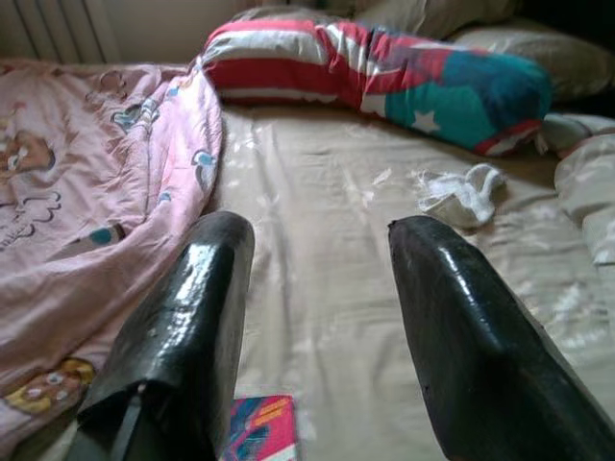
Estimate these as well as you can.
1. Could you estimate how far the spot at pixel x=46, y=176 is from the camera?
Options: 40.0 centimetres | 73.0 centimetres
73.0 centimetres
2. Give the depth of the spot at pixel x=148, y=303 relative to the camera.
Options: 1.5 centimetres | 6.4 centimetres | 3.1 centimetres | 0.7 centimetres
6.4 centimetres
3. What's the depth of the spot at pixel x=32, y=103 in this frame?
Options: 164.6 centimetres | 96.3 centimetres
96.3 centimetres
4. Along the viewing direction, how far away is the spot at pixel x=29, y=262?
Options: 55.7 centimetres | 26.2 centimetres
55.7 centimetres
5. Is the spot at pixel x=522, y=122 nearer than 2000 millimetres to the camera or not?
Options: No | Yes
Yes
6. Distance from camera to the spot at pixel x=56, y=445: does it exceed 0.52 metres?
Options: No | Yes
No
